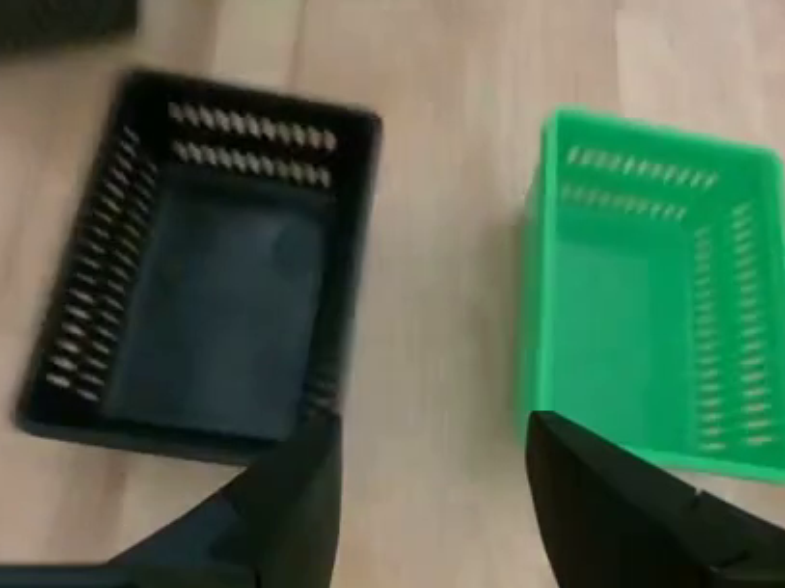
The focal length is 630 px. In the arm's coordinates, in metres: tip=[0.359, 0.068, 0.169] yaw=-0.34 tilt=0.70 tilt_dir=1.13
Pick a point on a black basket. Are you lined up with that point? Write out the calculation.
Black basket: pixel (188, 357)
Where the gripper would land if lowered vertically: (365, 503)
Error right in the picture ≈ -0.080 m
Error up in the picture ≈ 0.062 m
Picture right, in the arm's axes = (cos(yaw), sin(yaw)) = (cos(-0.34), sin(-0.34)) = (0.943, -0.333)
Picture up, in the arm's axes = (-sin(yaw), cos(yaw)) = (0.333, 0.943)
Move = error right × picture right + error up × picture up = -0.080 × (0.943, -0.333) + 0.062 × (0.333, 0.943) = (-0.055, 0.085) m
New position = tip + move = (0.359, 0.068) + (-0.055, 0.085) = (0.304, 0.153) m
Distance to move = √((-0.055)² + 0.085²) = 0.101 m
Lined up (within 0.02 m)? 0.101 ≥ 0.02, so no
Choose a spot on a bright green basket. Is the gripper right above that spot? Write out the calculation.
Bright green basket: pixel (660, 355)
Where the gripper would land if lowered vertically: (365, 503)
Error right in the picture ≈ 0.143 m
Error up in the picture ≈ 0.071 m
Picture right, in the arm's axes = (cos(yaw), sin(yaw)) = (cos(-0.34), sin(-0.34)) = (0.943, -0.333)
Picture up, in the arm's axes = (-sin(yaw), cos(yaw)) = (0.333, 0.943)
Move = error right × picture right + error up × picture up = 0.143 × (0.943, -0.333) + 0.071 × (0.333, 0.943) = (0.158, 0.019) m
New position = tip + move = (0.359, 0.068) + (0.158, 0.019) = (0.517, 0.087) m
Distance to move = √(0.158² + 0.019²) = 0.159 m
Lined up (within 0.02 m)? 0.159 ≥ 0.02, so no
